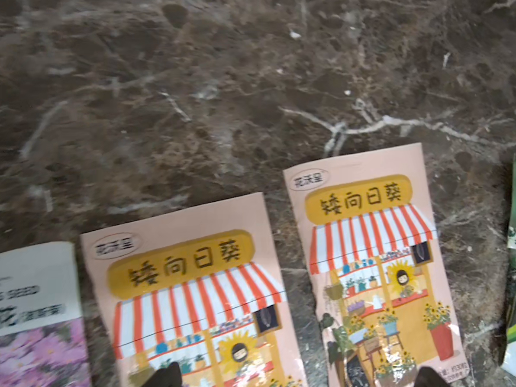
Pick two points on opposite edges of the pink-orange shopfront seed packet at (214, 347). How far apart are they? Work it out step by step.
Physical size ≈ 10.6 cm
Edges: (118, 371), (293, 329)
Size in pixels = √((293 − 118)² + (371 − 329)²) = 180 px
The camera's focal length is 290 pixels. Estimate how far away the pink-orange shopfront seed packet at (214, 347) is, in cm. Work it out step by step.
Depth = focal length × physical size ÷ size in pixels = 290 × 10.6 ÷ 180 = 17.1 cm
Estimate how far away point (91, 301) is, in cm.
17.3
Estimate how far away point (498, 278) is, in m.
0.244
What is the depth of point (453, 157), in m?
0.245
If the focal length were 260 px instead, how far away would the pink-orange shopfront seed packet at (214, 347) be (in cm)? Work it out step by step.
Depth = focal length × physical size ÷ size in pixels = 260 × 10.6 ÷ 180 = 15.3 cm
